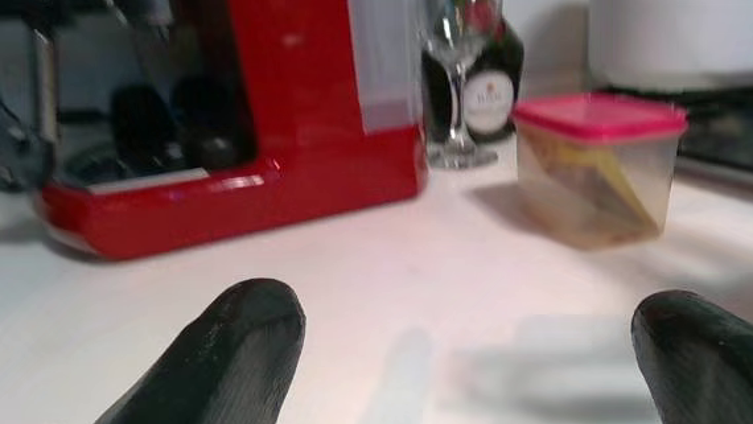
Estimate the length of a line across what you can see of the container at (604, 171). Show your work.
Physical size ≈ 8.7 cm
Edge pixels: (518, 171), (673, 171)
Size in pixels = 673 - 518 = 155 px
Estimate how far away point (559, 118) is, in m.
0.28
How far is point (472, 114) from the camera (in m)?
0.49
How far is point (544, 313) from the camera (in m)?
0.23
